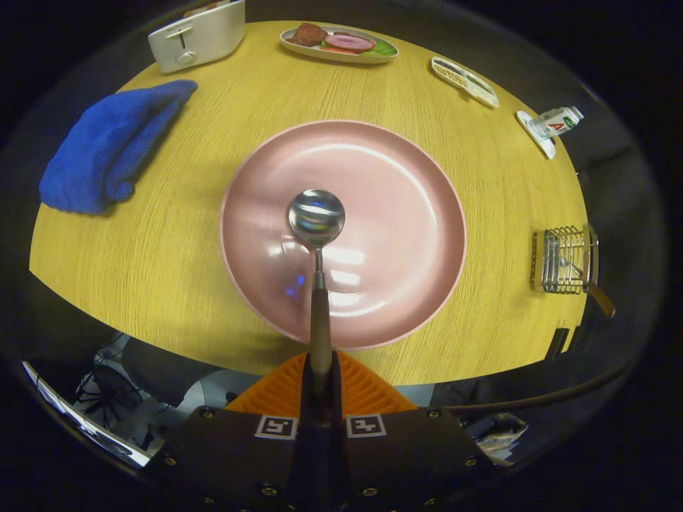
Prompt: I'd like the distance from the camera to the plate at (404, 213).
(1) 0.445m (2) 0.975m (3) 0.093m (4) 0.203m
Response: 4

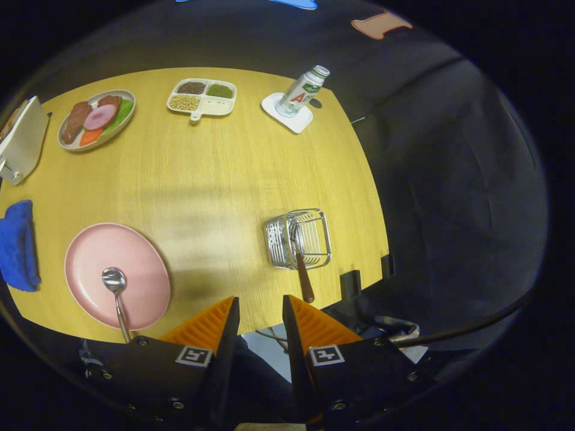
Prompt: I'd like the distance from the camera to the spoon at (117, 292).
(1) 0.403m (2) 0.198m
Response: 2

